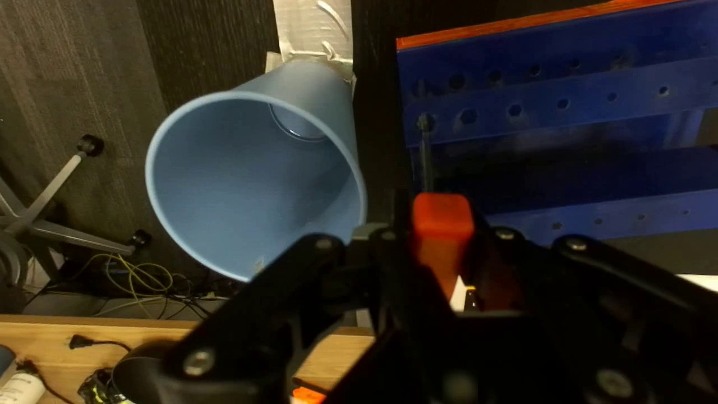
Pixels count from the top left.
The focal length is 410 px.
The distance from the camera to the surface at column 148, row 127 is 1341 mm.
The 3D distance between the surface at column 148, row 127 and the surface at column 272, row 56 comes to 1259 mm.
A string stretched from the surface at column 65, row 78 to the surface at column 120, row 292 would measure 918 mm.
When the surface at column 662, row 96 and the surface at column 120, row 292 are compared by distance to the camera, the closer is the surface at column 662, row 96.
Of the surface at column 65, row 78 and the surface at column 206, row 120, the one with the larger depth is the surface at column 65, row 78.
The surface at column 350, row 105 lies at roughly 251 mm from the camera.
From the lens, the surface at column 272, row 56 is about 264 mm away.
